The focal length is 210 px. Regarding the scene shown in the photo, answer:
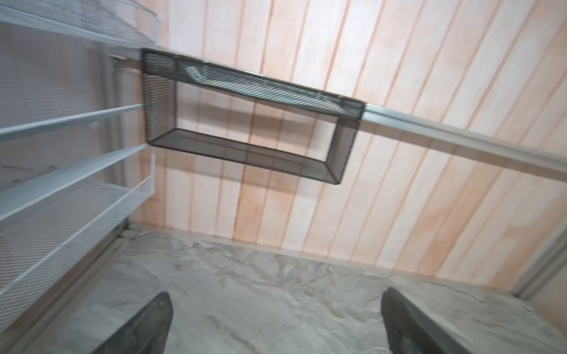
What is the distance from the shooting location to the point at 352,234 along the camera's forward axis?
593mm

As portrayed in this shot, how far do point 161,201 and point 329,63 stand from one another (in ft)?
1.68

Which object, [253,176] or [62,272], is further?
[253,176]

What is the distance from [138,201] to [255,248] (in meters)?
0.29

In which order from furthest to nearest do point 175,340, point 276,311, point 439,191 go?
point 439,191, point 276,311, point 175,340

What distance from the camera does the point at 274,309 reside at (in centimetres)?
42.2

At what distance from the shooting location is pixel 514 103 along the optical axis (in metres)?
0.47

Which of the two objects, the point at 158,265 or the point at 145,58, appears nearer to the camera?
the point at 145,58

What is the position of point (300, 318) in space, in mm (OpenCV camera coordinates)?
(33, 263, 419)

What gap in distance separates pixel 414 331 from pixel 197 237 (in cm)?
55.4

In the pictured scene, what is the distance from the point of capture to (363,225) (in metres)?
0.58

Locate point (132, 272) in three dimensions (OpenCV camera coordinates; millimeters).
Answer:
(-309, 183, 420)

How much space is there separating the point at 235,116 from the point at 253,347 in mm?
420

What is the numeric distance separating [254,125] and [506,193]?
0.66m

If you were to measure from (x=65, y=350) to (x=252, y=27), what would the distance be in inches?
22.87

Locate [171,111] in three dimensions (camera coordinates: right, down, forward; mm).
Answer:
(-224, -122, 415)

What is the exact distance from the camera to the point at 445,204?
569 millimetres

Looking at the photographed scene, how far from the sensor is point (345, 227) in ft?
1.92

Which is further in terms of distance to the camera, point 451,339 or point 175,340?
point 175,340

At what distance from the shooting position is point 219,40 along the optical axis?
420mm

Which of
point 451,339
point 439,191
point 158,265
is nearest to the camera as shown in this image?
point 451,339

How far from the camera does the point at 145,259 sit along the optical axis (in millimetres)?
453

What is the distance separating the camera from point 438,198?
22.16 inches
